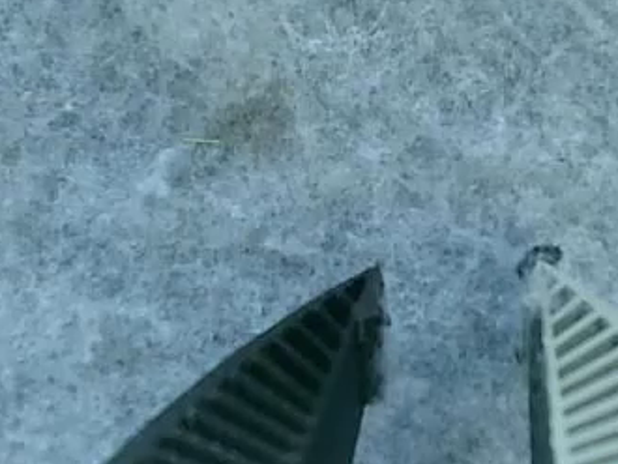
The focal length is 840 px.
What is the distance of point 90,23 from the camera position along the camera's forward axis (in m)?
0.151

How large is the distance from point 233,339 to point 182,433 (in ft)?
0.147

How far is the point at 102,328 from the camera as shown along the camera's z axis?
5.89 inches

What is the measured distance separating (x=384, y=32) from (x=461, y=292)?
4.3 centimetres

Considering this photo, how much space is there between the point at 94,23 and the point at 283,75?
3.6 centimetres

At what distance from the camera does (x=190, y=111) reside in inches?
5.69

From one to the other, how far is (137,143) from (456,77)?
0.182ft

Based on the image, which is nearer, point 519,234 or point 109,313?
point 519,234

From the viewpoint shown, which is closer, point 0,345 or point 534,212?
point 534,212

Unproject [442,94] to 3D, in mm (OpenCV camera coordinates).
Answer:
(21, -22, 131)

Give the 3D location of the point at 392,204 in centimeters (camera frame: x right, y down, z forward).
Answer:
(1.3, -0.4, 13.4)

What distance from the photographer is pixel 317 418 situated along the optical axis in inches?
4.07

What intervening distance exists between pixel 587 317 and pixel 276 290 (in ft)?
0.173

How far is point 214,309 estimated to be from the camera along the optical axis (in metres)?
0.143

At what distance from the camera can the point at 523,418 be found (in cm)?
12.7

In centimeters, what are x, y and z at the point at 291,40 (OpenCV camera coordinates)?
(-0.3, -3.2, 13.9)

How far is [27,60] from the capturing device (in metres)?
0.155

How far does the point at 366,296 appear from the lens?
0.405ft

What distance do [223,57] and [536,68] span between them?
0.171 feet

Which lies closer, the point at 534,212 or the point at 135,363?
the point at 534,212

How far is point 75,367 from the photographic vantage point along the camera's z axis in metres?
0.151
